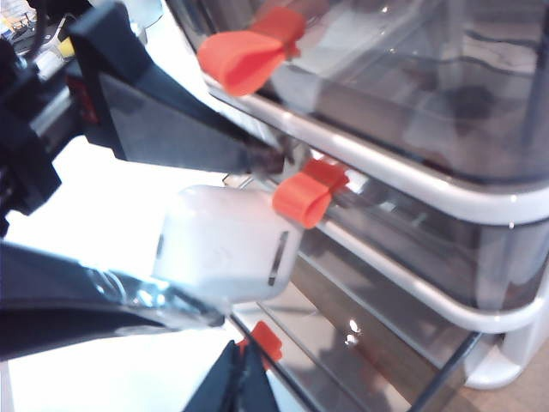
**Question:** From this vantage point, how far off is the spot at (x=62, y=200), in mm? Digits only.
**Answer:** 493

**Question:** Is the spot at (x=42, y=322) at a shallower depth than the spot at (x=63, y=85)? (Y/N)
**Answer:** Y.

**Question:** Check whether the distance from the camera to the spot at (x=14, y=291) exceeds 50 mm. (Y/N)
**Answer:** Y.

